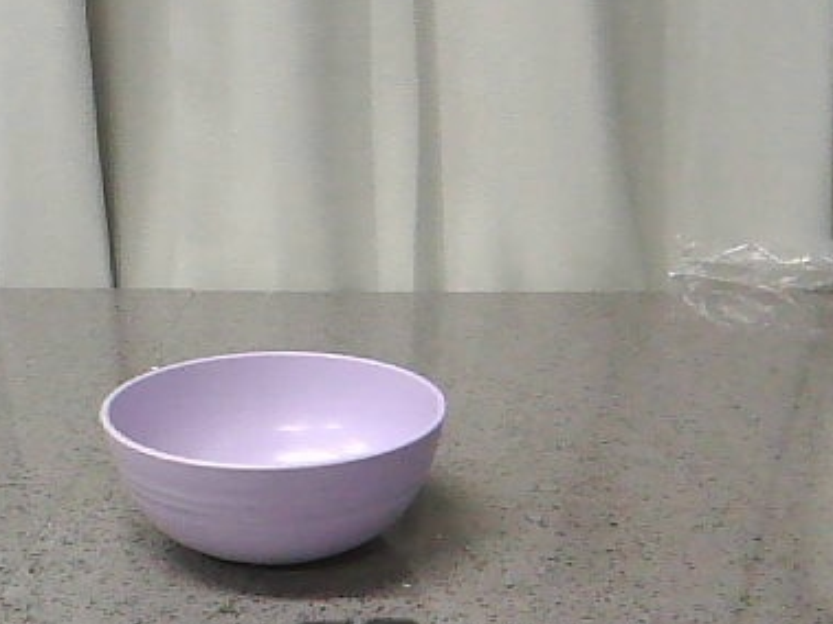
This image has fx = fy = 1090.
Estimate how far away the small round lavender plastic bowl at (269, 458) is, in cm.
39.7
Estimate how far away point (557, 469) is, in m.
0.514
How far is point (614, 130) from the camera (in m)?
0.815
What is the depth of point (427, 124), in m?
0.828
